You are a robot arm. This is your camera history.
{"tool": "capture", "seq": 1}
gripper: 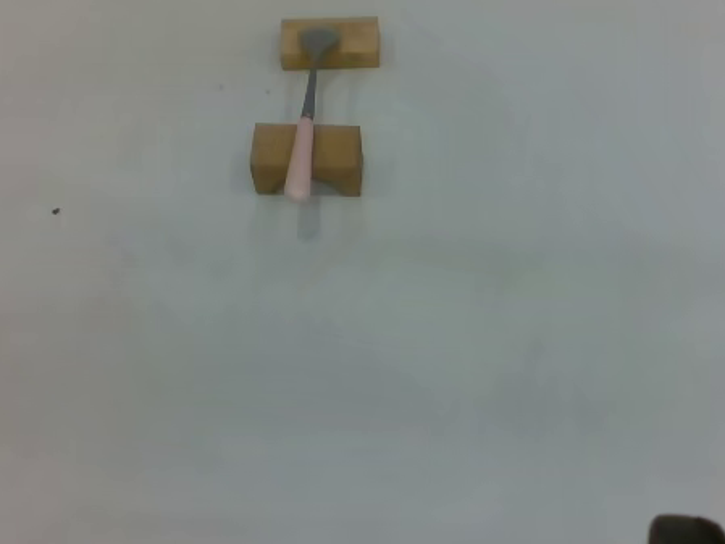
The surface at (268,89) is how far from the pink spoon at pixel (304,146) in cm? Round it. 8 centimetres
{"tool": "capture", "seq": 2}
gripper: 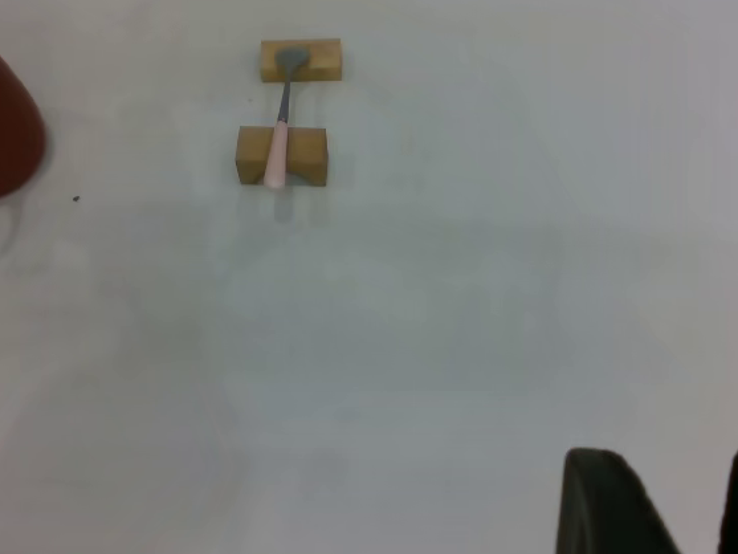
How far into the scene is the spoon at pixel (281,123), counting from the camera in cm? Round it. 55 centimetres
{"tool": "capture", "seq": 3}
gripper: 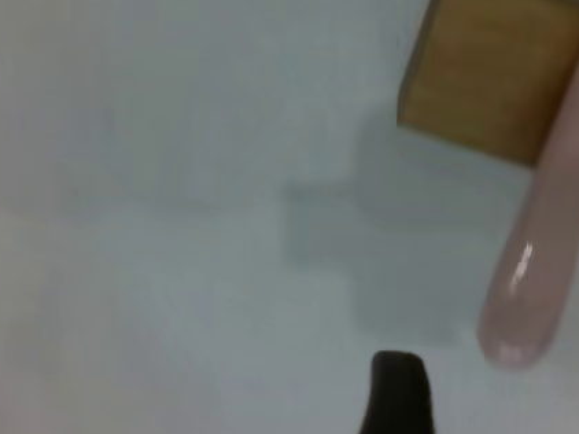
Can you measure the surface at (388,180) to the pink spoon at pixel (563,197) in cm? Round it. 5 centimetres
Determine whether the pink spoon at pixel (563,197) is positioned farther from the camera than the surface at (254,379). nope
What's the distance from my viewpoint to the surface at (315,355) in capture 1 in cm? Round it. 52 centimetres
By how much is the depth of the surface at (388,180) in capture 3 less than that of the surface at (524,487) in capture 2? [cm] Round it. 28 centimetres
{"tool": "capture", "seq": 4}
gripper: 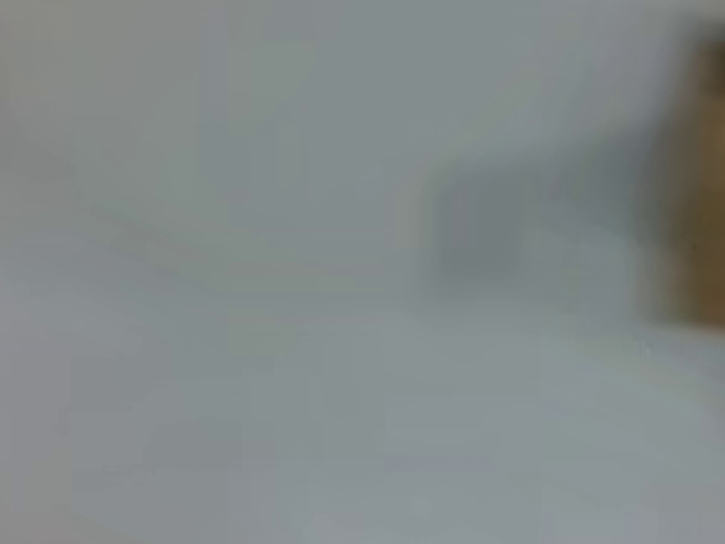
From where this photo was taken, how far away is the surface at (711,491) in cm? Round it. 22 centimetres
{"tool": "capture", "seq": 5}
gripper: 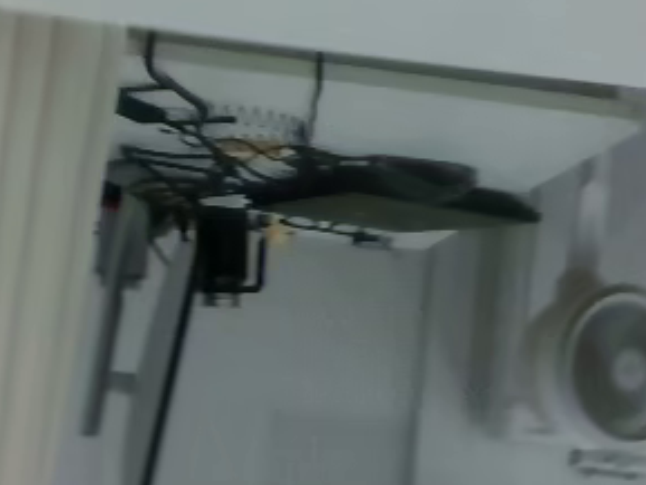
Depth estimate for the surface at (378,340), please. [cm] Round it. 247 centimetres
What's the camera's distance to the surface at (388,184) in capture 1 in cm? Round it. 57 centimetres
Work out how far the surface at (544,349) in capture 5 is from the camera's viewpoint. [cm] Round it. 205 centimetres
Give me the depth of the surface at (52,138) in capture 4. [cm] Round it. 22 centimetres
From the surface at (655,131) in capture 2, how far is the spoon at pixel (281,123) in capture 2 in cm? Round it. 27 centimetres
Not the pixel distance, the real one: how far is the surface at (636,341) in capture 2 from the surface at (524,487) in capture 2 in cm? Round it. 12 centimetres
